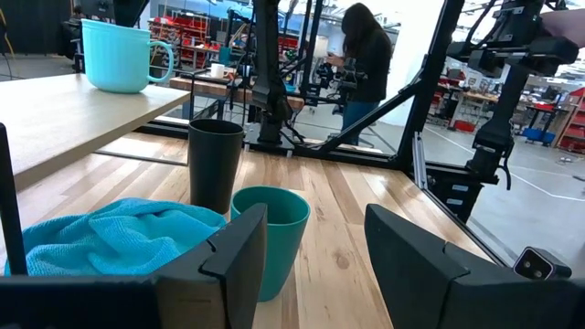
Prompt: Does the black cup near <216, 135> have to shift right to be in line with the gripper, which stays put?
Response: yes

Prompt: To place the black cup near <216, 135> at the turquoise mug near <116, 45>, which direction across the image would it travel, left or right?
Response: left

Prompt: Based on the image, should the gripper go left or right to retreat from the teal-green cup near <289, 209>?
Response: right

